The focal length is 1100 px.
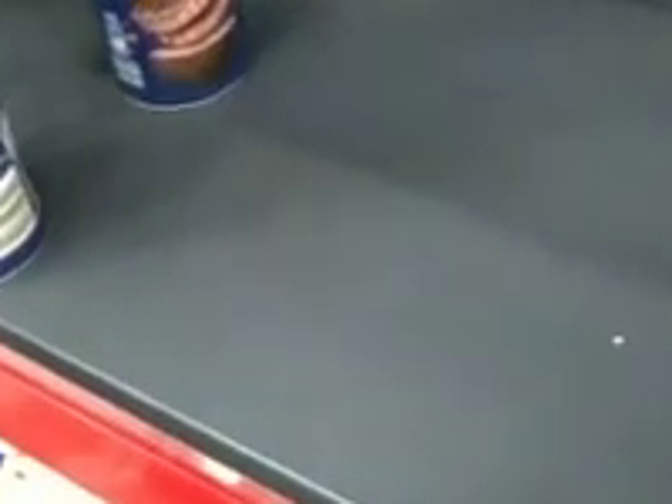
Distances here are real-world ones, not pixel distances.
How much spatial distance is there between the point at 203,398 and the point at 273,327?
0.04 m

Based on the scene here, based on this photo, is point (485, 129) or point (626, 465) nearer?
point (626, 465)

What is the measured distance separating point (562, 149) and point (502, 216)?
4.6 centimetres

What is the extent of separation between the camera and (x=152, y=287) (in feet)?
1.38

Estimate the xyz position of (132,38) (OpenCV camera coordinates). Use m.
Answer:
(-0.086, -0.090, 0.455)

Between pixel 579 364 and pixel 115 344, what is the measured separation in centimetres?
16.5

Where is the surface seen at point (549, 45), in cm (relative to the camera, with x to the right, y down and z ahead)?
(9.6, -9.4, 50.3)

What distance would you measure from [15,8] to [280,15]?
5.53 inches

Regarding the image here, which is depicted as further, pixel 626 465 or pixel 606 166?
pixel 606 166

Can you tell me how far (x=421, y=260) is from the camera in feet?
1.38

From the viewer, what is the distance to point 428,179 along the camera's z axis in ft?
1.48

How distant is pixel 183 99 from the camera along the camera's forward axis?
0.48m

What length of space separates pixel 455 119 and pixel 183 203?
0.12m

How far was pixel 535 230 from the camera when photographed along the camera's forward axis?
1.406ft

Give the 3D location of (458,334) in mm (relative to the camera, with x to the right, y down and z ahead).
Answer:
(42, 29, 397)

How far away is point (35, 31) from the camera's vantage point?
536 millimetres

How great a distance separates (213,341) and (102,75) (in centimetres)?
16.9

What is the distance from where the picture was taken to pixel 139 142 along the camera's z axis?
47.3 cm

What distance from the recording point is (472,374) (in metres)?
0.39

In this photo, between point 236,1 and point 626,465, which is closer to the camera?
point 626,465

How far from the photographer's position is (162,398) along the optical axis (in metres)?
0.39
